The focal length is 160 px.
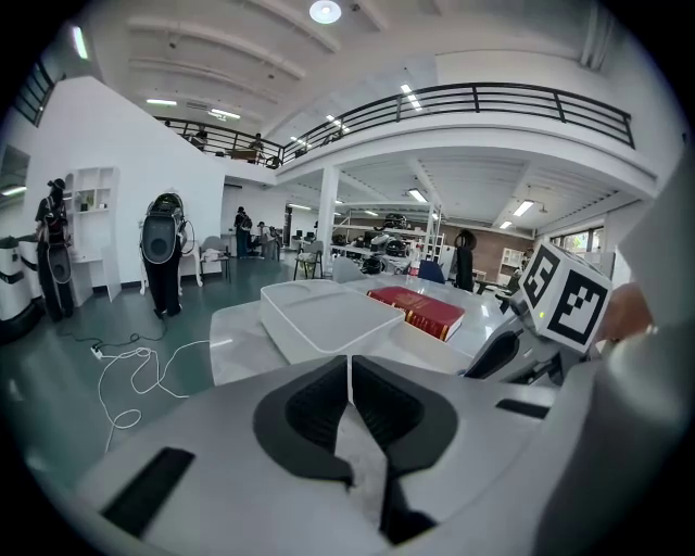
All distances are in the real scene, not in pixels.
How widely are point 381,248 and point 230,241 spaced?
4111 millimetres

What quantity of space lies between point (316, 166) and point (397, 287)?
3588mm

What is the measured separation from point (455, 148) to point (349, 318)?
263.6 centimetres

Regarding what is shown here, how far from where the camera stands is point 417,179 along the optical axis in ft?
10.836

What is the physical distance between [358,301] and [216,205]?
3.262 meters

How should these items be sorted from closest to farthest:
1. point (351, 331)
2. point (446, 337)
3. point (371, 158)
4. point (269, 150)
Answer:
point (351, 331), point (446, 337), point (371, 158), point (269, 150)

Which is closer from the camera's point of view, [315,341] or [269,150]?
[315,341]

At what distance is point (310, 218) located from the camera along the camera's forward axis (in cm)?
517.8

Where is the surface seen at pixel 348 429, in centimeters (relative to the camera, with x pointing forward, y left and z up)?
(15.5, -0.1, -18.3)

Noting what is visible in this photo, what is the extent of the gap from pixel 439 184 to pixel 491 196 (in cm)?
133.8

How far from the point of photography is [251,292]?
2.250 meters

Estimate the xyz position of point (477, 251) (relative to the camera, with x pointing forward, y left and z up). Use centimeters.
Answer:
(492.3, -461.3, 93.3)

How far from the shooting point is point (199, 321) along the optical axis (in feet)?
4.386

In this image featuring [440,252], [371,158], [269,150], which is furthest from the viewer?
[440,252]

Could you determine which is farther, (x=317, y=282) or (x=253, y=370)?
(x=317, y=282)

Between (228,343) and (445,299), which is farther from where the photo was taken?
(445,299)

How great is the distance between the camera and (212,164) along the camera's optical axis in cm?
198.7

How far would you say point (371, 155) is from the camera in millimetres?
2330

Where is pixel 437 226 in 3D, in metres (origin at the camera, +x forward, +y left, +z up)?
(2.467, -1.486, 0.852)

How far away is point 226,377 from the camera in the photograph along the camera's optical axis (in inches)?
7.58

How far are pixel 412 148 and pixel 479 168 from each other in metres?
1.467

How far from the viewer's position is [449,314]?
39.9 cm

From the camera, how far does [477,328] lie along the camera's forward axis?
0.435m
